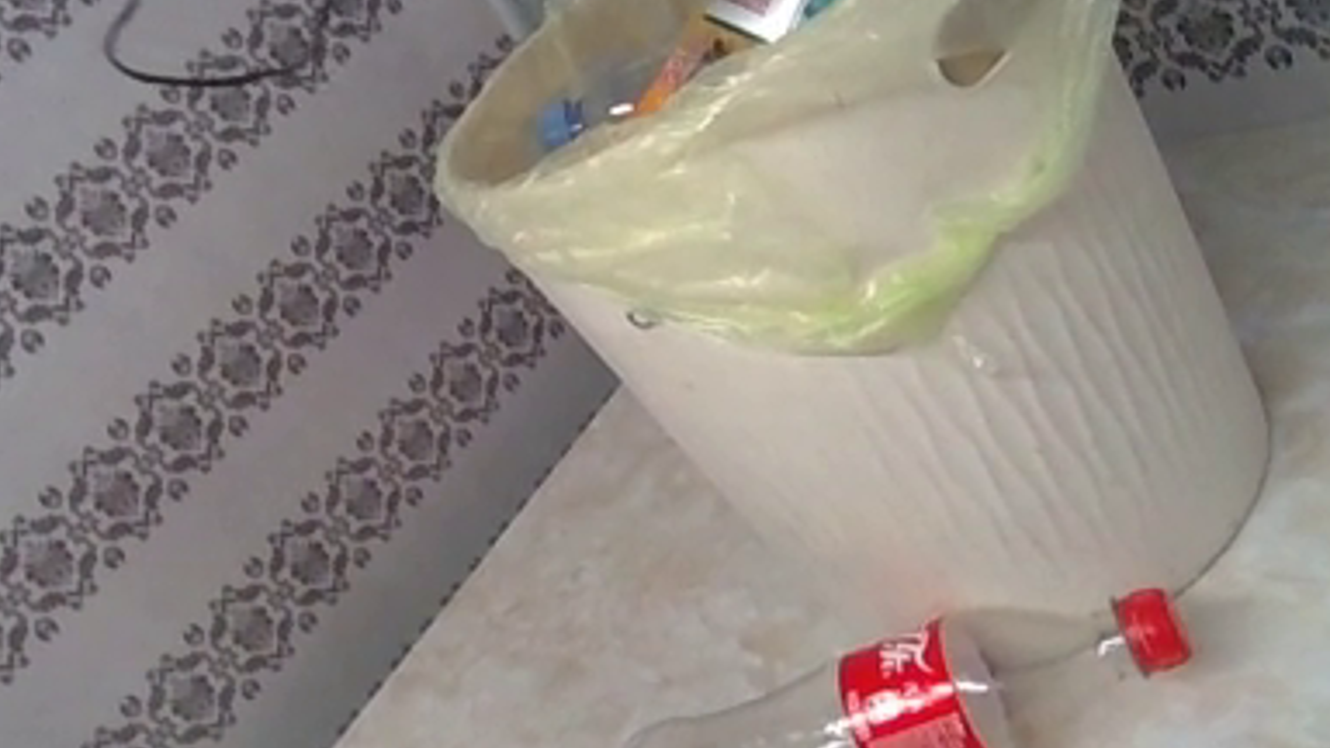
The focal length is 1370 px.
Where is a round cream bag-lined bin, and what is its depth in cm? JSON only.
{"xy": [888, 264], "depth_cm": 46.1}
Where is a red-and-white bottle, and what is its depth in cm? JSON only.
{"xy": [895, 722], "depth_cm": 52.6}
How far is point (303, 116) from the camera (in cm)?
94.5
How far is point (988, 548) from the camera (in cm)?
53.5
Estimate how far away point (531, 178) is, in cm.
47.5
